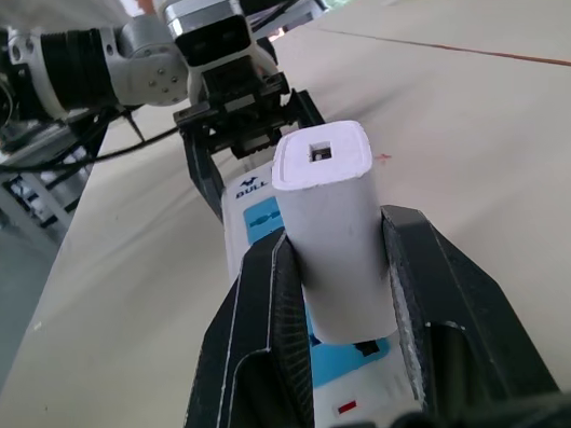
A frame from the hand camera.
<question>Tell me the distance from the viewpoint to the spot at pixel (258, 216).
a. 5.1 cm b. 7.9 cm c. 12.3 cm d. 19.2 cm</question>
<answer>d</answer>
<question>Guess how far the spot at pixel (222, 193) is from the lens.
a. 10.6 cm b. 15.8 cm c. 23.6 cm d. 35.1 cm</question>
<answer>c</answer>
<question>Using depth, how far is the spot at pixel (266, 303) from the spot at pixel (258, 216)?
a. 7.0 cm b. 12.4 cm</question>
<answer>b</answer>
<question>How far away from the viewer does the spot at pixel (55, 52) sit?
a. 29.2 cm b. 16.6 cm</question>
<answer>a</answer>
